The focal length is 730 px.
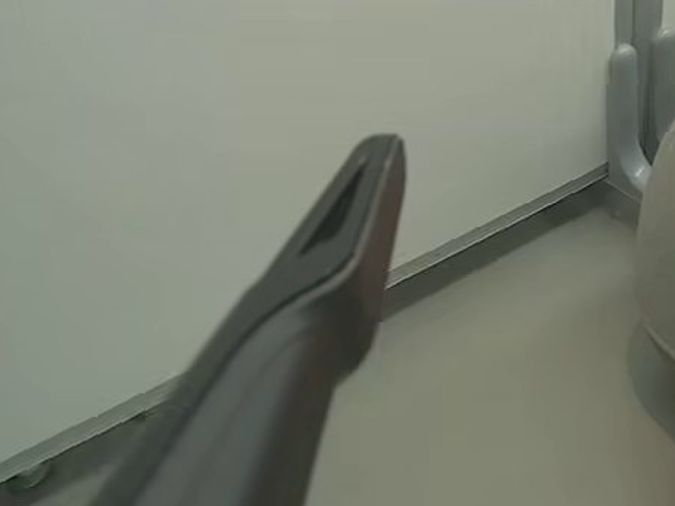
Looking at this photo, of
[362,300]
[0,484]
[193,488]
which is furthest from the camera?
[0,484]

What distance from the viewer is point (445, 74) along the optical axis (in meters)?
0.686

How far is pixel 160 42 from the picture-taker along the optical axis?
0.565m

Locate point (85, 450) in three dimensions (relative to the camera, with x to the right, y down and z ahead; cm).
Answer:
(-22.5, 17.8, 78.8)

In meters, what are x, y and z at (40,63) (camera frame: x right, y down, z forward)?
(-0.200, -0.133, 0.541)

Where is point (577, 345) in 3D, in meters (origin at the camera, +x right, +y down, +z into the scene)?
(0.252, 0.100, 0.754)

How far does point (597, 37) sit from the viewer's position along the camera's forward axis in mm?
741

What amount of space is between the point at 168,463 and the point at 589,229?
882mm

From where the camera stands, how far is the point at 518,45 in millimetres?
704

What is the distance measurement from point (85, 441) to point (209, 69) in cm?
40.1

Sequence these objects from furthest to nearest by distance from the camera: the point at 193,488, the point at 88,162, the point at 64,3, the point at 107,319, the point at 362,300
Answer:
the point at 107,319 > the point at 88,162 > the point at 64,3 > the point at 362,300 > the point at 193,488

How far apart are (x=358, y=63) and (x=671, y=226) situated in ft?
1.005

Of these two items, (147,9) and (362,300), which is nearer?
(362,300)

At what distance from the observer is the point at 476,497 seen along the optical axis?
0.658 metres

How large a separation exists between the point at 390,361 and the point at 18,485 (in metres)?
0.349

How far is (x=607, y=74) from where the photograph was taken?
0.782 m

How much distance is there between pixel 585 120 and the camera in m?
0.803

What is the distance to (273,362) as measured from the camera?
0.075 meters

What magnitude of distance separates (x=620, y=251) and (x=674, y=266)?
12.89 inches

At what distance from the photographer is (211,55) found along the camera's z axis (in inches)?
23.05

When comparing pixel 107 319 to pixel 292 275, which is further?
pixel 107 319

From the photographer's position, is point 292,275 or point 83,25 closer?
point 292,275

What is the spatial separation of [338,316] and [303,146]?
0.591 metres
